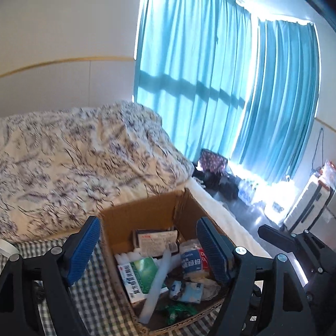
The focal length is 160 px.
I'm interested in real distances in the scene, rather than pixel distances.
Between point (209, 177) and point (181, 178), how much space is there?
1217mm

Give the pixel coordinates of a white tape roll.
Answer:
[5,246]

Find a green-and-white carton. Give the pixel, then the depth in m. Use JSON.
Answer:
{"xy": [140, 274], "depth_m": 0.260}

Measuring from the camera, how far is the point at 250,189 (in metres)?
1.53

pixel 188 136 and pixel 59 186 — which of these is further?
pixel 188 136

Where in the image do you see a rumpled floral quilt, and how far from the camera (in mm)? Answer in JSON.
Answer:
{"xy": [63, 165], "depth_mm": 482}

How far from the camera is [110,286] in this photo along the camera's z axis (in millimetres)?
277

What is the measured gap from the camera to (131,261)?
1.005 feet

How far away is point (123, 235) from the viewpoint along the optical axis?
0.38 m

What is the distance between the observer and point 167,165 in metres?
0.54

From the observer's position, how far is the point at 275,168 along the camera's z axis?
1688mm

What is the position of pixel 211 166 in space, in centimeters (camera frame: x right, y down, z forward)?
(52.9, -1.8, 191.0)

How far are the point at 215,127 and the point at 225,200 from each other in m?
0.86

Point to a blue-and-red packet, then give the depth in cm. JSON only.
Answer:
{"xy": [193, 261], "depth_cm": 29.5}

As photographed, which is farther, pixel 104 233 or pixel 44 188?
pixel 44 188

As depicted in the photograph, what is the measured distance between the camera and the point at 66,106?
86.6cm

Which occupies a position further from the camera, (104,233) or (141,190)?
(141,190)

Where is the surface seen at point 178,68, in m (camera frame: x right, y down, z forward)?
(0.119, -0.882, 1.215)

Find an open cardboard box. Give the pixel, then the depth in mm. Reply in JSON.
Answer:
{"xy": [143, 209], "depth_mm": 359}

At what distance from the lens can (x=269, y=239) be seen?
0.15 meters

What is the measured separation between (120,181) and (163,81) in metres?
1.09

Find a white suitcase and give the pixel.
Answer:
[309, 206]

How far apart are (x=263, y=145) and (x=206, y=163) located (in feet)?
2.78
